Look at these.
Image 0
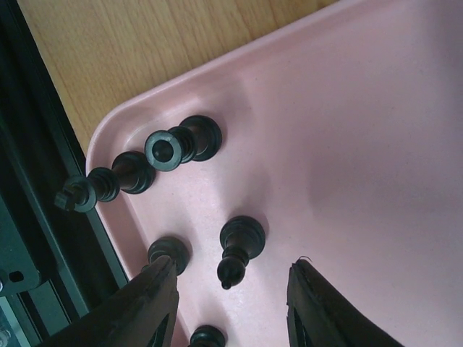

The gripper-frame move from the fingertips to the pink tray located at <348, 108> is 1.6 inches right, 1.9 inches up and 1.4 inches forward.
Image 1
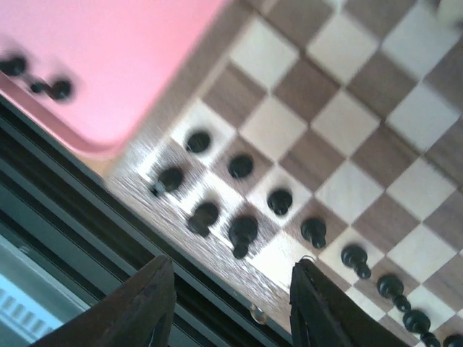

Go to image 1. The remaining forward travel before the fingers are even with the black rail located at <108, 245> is 4.3 inches.
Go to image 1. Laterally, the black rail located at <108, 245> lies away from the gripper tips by 4.1 inches left.
